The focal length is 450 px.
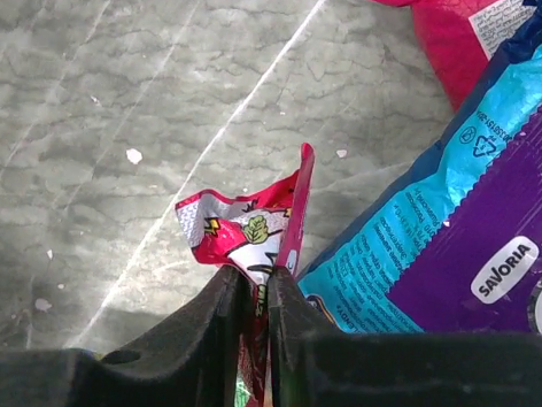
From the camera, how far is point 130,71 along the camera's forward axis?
208 mm

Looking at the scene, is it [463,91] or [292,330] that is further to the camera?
[463,91]

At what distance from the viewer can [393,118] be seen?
20.4 cm

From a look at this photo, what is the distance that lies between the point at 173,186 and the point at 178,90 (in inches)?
1.76

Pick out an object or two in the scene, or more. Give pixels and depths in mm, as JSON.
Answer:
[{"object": "tiny red wrapped candy", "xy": [245, 228], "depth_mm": 143}, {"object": "blue-purple packet", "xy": [519, 245], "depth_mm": 132}]

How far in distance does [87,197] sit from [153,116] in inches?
2.04

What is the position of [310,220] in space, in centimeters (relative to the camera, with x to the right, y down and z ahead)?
(1.9, 0.8, 21.5)

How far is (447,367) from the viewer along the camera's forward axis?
0.032 metres

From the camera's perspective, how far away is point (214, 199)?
15.0cm

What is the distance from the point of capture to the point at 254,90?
206mm

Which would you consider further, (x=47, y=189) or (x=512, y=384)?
(x=47, y=189)

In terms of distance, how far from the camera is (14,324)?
0.777 ft

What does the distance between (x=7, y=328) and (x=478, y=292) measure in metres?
0.231

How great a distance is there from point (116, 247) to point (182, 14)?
0.114m

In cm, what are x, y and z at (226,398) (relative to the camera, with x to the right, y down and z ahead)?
(-1.0, 4.6, 10.4)

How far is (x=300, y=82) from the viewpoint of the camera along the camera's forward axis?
0.204m

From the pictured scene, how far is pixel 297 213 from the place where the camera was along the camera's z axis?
15.0cm

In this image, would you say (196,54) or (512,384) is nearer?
(512,384)
